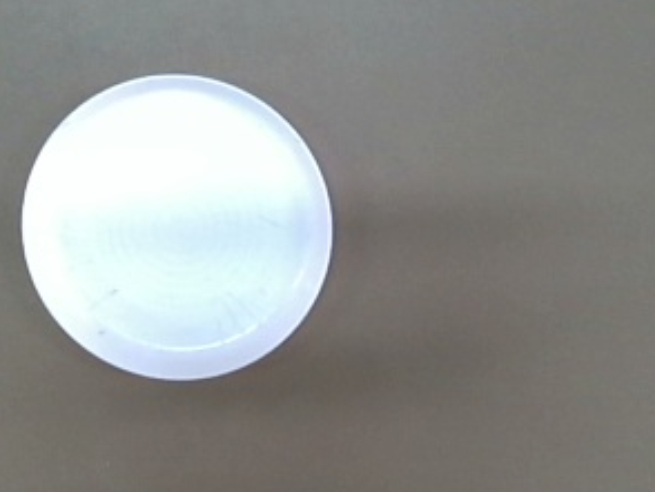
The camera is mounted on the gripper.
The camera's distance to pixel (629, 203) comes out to 550 millimetres.
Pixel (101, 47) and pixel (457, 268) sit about 255 millimetres from each other.
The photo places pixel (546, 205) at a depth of 546 millimetres.
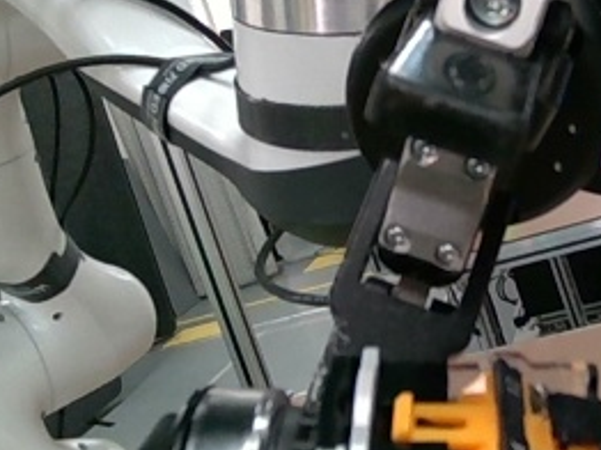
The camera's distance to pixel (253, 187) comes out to 361 millimetres.
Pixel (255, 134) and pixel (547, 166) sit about 155 millimetres from each other.
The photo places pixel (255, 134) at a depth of 347 millimetres.
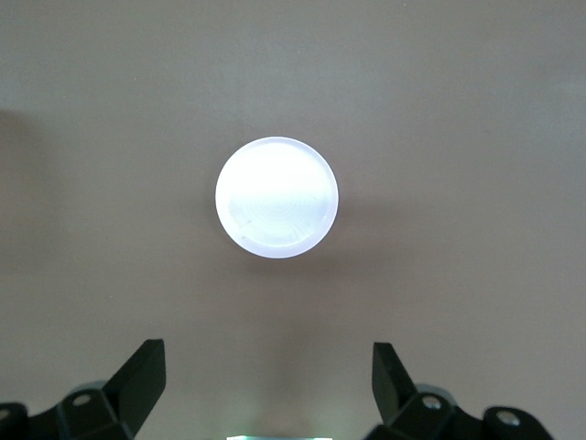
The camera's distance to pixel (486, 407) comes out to 642 millimetres.
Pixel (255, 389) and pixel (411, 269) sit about 346 millimetres from each other.
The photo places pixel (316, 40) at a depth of 503 millimetres.
